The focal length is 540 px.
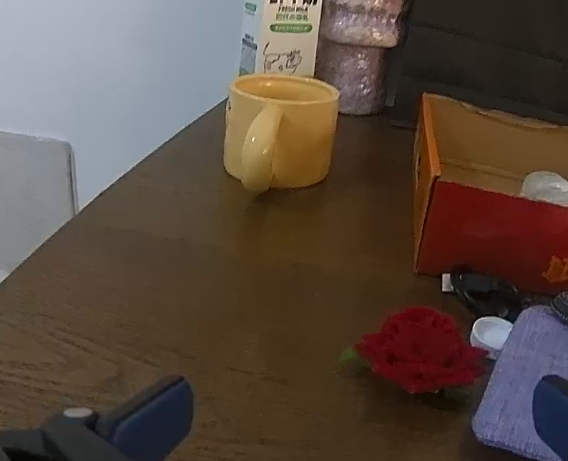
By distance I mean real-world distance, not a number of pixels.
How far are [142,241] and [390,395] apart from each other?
0.203m

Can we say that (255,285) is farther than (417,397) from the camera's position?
Yes

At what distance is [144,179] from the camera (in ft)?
1.484

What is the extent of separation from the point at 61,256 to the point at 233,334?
0.457ft

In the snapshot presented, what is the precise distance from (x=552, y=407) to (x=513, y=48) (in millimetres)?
567

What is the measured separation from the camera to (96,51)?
0.834 metres

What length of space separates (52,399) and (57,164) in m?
0.812

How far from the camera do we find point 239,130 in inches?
17.18

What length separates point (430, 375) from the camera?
9.18 inches

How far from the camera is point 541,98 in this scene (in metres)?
0.586

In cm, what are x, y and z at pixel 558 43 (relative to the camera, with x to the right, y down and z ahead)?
(31.9, -22.9, 54.9)

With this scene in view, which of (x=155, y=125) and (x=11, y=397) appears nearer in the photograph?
(x=11, y=397)

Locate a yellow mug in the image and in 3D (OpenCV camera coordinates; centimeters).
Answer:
(280, 130), at (-0.4, -7.9, 42.1)

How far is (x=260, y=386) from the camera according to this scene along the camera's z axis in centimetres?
25.6

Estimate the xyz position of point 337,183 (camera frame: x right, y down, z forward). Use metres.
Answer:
(0.047, -0.042, 0.474)

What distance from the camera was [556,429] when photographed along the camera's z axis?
0.110m

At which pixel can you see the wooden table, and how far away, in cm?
[226,287], 32.6 cm

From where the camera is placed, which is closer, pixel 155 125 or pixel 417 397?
pixel 417 397

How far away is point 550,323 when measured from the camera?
0.260 metres
